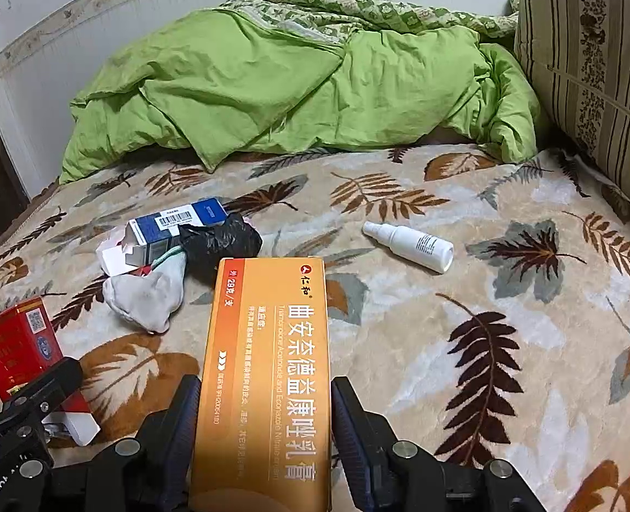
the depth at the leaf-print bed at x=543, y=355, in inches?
8.2 inches
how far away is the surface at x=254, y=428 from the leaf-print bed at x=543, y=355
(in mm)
229 millimeters
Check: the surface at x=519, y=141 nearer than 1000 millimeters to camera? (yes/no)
yes
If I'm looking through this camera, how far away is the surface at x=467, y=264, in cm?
30.7 centimeters
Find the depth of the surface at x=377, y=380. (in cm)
21.4 centimeters
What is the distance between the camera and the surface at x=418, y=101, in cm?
54.9 centimeters
